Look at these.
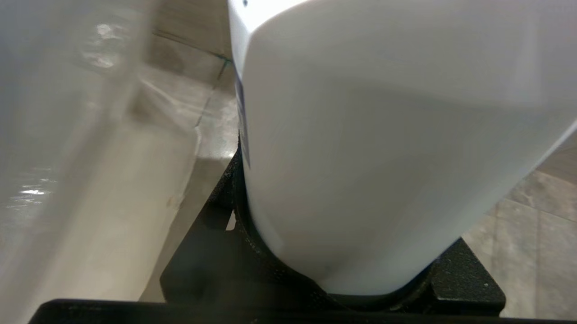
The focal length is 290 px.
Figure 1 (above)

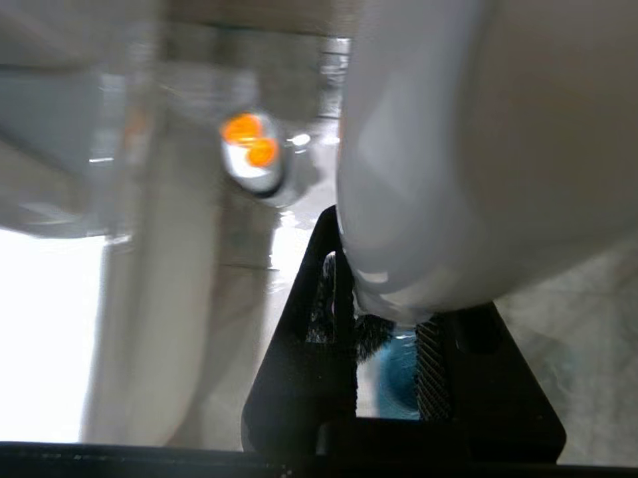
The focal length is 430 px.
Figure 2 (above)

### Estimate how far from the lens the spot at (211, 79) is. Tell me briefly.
Approximately 65.9 cm.

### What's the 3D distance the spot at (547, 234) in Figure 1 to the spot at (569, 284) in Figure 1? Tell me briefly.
Around 7.8 cm, point to point.

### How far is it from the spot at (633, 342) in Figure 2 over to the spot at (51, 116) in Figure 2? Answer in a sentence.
They're about 71.8 cm apart.

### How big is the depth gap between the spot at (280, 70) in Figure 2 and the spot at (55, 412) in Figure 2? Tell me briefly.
Estimated 42.4 cm.

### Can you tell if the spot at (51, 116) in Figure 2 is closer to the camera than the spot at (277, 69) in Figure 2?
yes

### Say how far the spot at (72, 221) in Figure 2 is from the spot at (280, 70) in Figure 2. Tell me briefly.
Approximately 49.9 cm.

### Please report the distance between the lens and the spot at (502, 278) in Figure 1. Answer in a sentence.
It's 42.8 cm away.

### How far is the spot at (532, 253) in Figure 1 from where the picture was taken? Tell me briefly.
Somewhere near 44.7 cm.

